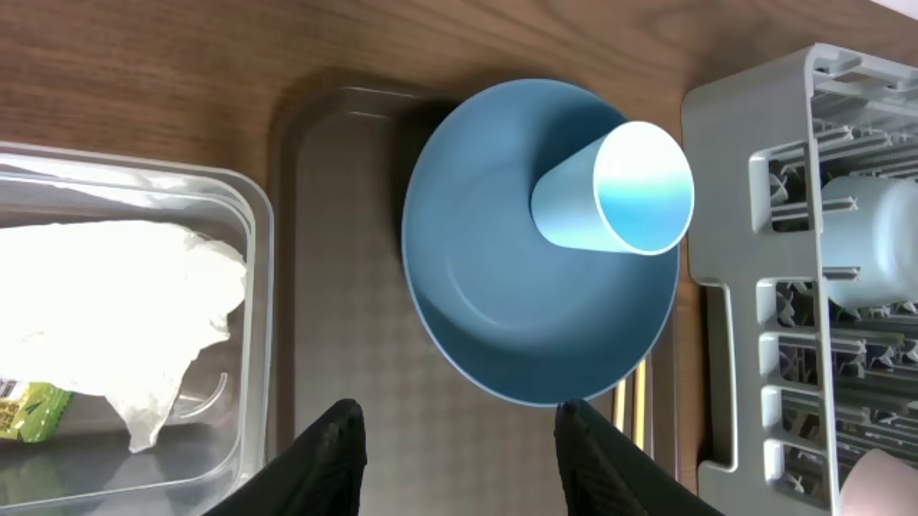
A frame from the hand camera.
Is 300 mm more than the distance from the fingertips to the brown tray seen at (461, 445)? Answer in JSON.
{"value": true}
